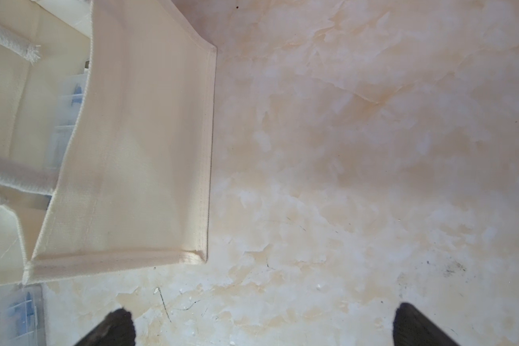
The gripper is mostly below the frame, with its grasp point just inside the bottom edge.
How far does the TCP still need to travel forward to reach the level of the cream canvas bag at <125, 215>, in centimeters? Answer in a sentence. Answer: Projected onto the approach axis, the distance from the fingertips to the cream canvas bag at <125, 215> comes to 10.3 cm.
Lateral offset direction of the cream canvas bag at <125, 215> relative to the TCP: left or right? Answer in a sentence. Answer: For alignment with the cream canvas bag at <125, 215>, the direction of travel is left.
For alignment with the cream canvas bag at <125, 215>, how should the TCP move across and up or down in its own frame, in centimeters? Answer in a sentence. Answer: To center the cream canvas bag at <125, 215> on the tool axis, the gripper moves 10.5 cm to the left and 2.8 cm down.
